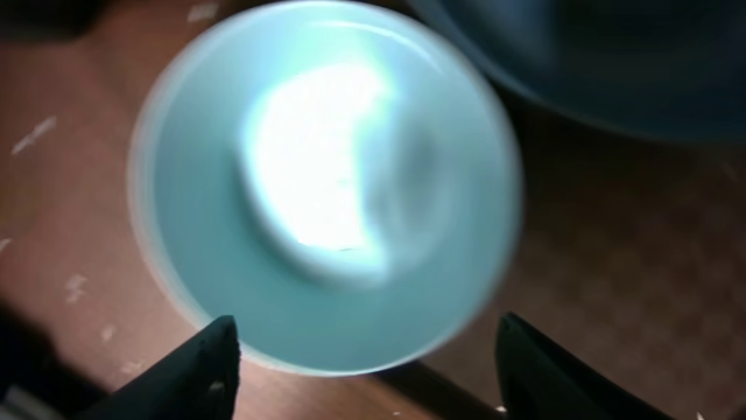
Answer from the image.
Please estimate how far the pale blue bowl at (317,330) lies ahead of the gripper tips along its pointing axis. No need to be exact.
4 centimeters

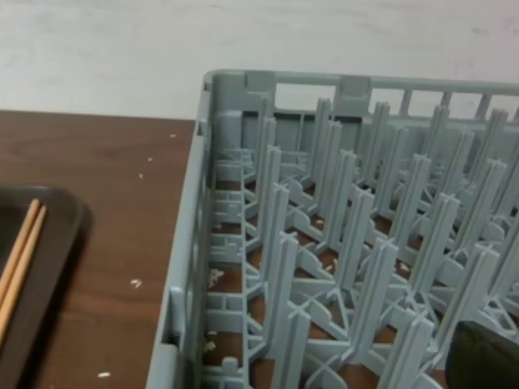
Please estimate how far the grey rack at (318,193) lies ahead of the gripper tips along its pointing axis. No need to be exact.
33 centimeters

